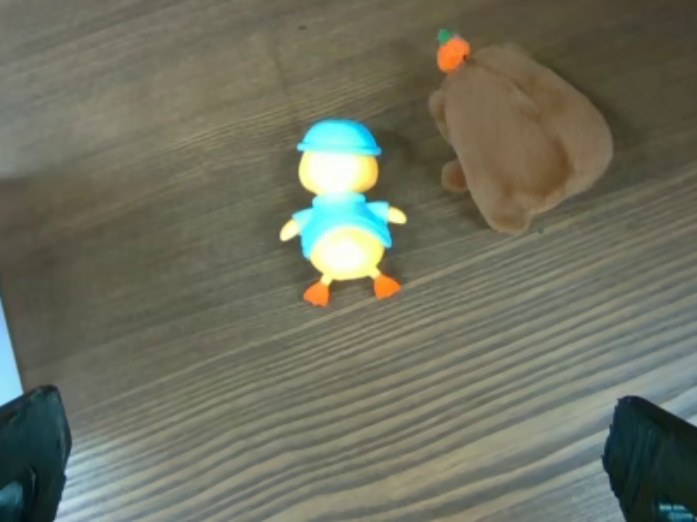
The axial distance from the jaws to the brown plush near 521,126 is 230 millimetres.
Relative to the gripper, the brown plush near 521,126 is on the right.
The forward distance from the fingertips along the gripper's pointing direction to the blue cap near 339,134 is 266 millimetres.
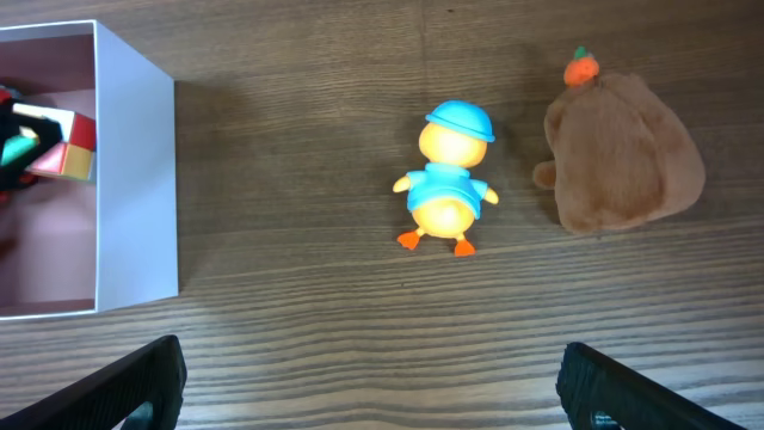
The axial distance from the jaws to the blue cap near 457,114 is 213 millimetres.
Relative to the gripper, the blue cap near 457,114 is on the right.
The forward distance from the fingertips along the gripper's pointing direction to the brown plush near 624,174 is 161 millimetres.
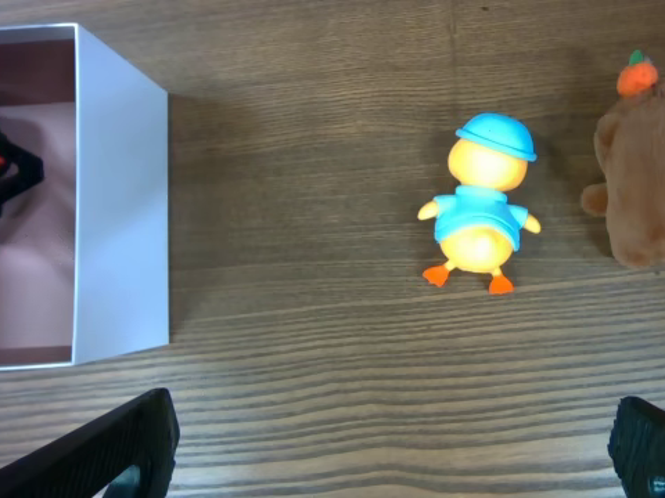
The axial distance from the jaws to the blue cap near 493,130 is 212 millimetres.
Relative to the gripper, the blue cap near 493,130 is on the right.
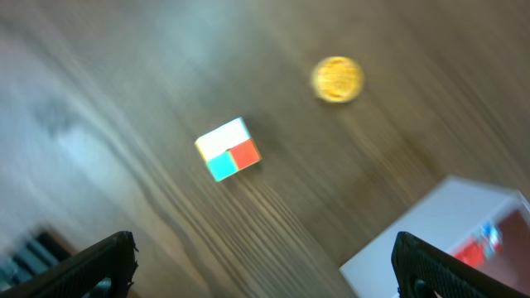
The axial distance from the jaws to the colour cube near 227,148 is 178 millimetres.
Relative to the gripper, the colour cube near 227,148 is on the left.
